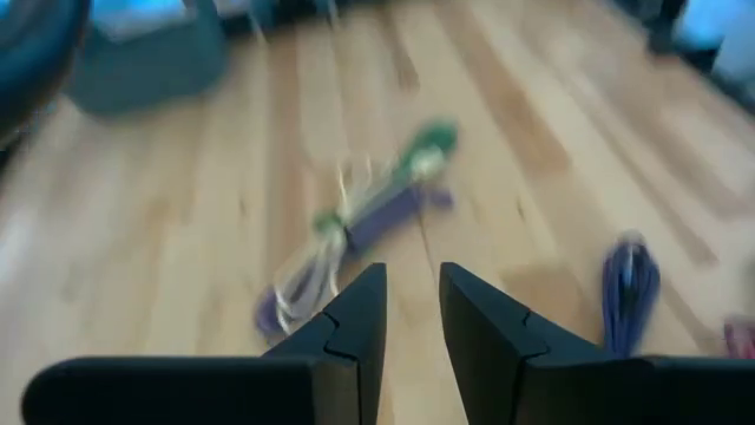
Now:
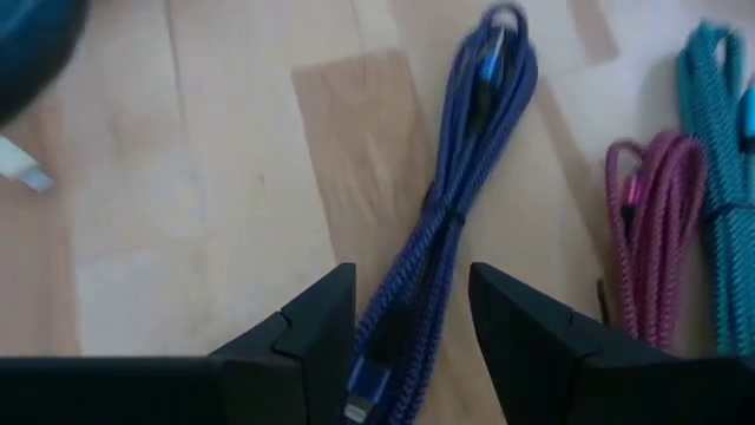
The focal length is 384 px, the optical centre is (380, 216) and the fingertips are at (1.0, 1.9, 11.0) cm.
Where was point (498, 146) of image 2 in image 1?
[644, 323]
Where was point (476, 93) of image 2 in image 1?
[622, 292]
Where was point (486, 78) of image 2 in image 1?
[627, 283]
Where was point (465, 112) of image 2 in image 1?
[618, 304]
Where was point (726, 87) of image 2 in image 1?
out of view
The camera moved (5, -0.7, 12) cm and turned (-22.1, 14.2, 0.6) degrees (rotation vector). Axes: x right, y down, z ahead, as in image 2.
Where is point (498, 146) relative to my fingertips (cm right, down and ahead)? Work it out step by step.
Match in image 1: (644, 323)
Lens distortion: small, but there's too little parallax to triangulate reliably
Depth by eye ≈ 13.8 cm
Right of the camera = (x - centre x) * depth / focal length = (498 - 380) * 13.8 / 384 = 4.2 cm
Down from the camera = (y - centre y) * depth / focal length = (146 - 216) * 13.8 / 384 = -2.5 cm
From the fingertips = (right, down, depth) - fingertips = (4.2, -2.5, 13.8) - (1.0, 1.9, 11.0) = (3.2, -4.4, 2.8) cm
Would closing now pinch that exact spot? no
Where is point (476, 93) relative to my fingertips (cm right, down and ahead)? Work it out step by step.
Match in image 1: (622, 292)
Lens distortion: small
With the camera's turn undone = (622, 292) rotated by (22.1, -14.2, -0.6) degrees = (504, 139)
Disparity in y = 139 - 93 = 46 px
Pixels from centre = 139 - 216 = -77 px
Depth = (focal length * move down - pixels from centre * move ahead) / disparity = (384 * (-0.7) - (-77) * 12) / 46 = (-268.8 - (-924)) / 46 = 655.2 / 46 = 14.2 cm
Right of the camera = (x - centre x) * depth / focal length = (476 - 380) * 14.2 / 384 = 3.5 cm
Down from the camera = (y - centre y) * depth / focal length = (93 - 216) * 14.2 / 384 = -4.5 cm
From the fingertips = (right, down, depth) - fingertips = (3.5, -4.5, 14.2) - (1.0, 1.9, 11.0) = (2.5, -6.4, 3.2) cm
Would closing now pinch that exact spot? no
